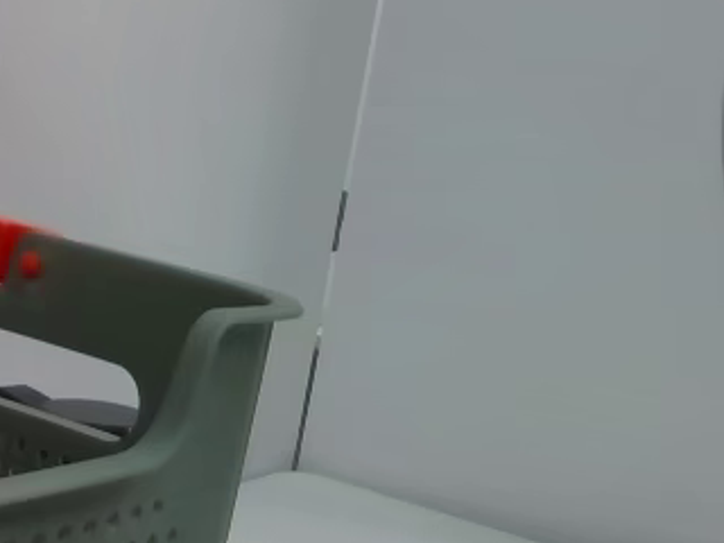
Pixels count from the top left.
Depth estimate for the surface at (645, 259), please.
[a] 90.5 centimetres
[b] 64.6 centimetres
a
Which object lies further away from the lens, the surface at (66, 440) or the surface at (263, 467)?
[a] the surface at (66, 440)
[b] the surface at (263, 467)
b
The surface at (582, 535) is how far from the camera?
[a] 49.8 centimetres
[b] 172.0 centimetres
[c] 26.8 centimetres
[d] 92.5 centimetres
d
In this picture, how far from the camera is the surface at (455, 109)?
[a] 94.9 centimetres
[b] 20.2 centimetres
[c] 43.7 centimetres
a
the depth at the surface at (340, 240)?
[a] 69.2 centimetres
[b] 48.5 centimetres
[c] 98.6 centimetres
c
